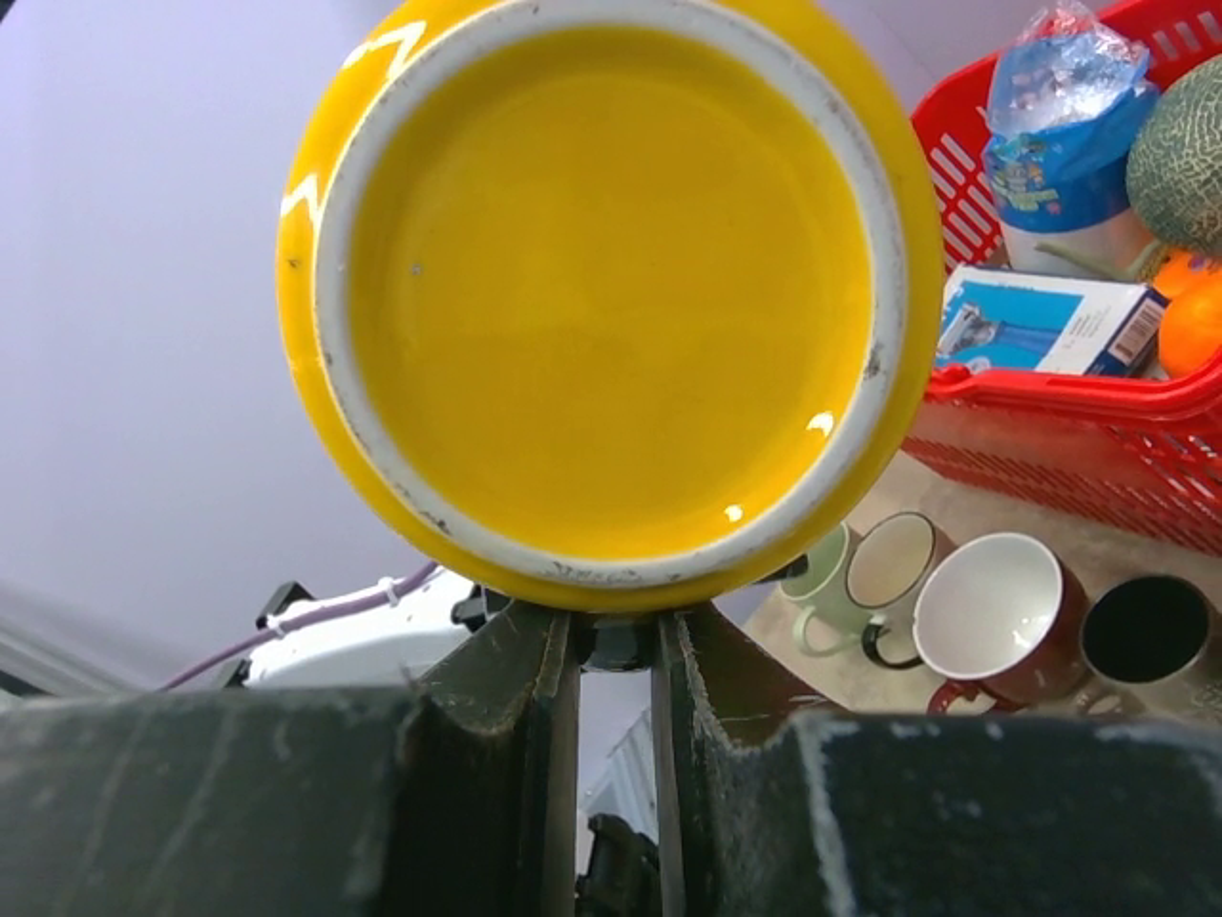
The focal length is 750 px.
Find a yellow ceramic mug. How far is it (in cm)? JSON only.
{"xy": [608, 258], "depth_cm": 9.1}
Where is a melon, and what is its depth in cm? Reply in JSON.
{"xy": [1173, 176], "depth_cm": 43.1}
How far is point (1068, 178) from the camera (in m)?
0.50
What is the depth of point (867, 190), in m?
0.09
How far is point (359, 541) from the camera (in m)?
0.80
